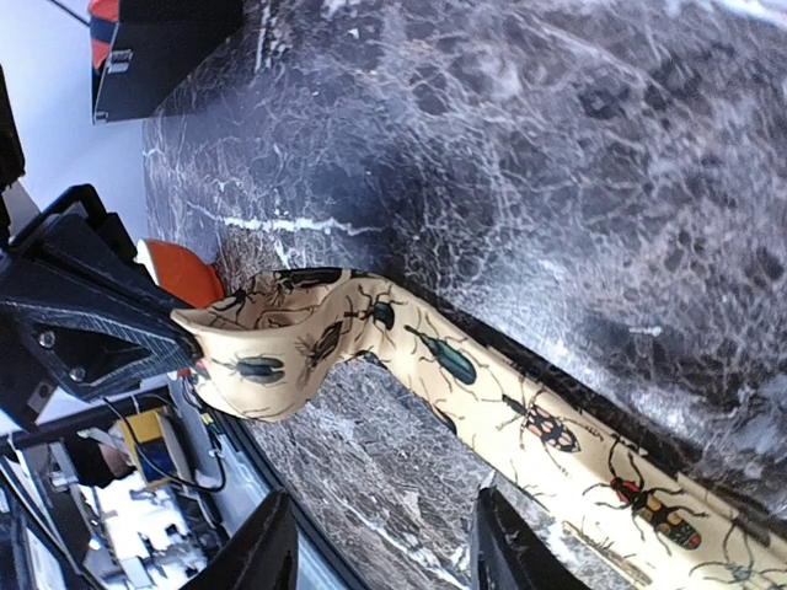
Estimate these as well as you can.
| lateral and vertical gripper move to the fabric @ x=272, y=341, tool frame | left by 3.1 cm, up by 2.6 cm |
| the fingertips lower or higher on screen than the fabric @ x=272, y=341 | lower |
